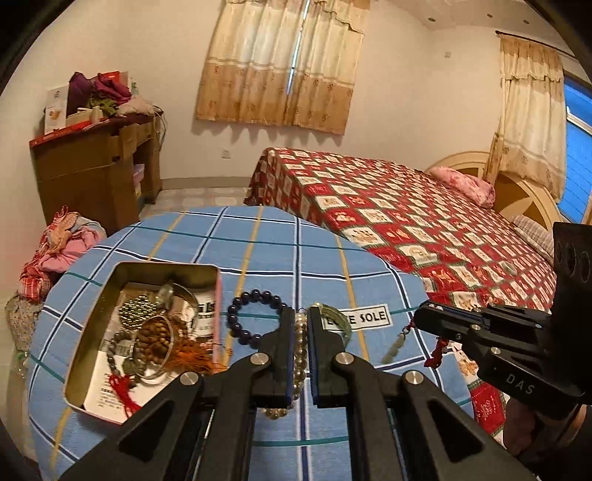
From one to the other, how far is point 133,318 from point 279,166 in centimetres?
93.6

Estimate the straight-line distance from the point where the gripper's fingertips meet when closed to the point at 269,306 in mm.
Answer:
164

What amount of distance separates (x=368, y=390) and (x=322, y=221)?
584 mm

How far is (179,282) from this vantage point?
10.53 inches

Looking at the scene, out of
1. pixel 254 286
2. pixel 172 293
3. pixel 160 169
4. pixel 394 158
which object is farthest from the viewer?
pixel 394 158

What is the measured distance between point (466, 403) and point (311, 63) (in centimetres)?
240.8

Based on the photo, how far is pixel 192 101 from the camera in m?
1.526

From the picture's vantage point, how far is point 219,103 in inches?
62.58

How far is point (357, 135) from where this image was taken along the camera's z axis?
7.283 ft

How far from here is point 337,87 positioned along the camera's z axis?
70.29 inches

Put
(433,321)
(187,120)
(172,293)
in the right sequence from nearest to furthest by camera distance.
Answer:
(433,321) → (172,293) → (187,120)

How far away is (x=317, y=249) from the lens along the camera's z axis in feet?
1.297

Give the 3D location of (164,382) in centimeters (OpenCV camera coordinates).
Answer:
(-13.2, 12.5, 17.0)

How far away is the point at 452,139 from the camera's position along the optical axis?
1777 mm

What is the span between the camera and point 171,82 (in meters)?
1.327

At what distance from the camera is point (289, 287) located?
0.316 m

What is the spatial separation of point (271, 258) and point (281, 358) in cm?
28.3

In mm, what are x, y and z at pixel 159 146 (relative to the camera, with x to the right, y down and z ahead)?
(-1262, -985, 1614)

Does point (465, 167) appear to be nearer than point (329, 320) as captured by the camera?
No

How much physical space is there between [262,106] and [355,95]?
3.258ft

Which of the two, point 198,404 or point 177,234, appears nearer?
point 198,404

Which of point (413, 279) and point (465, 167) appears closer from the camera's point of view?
point (413, 279)

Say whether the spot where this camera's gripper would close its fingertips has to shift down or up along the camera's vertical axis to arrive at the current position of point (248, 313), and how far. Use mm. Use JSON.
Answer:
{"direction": "down", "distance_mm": 37}

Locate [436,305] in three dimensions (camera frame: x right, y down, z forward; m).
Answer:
(0.103, 0.038, 0.145)

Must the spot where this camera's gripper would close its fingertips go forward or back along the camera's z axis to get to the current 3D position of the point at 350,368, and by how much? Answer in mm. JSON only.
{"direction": "back", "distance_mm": 59}

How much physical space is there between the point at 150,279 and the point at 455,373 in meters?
0.411

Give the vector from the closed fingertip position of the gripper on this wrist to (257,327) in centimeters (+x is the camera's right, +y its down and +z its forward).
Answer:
(-4.8, 5.0, 12.6)
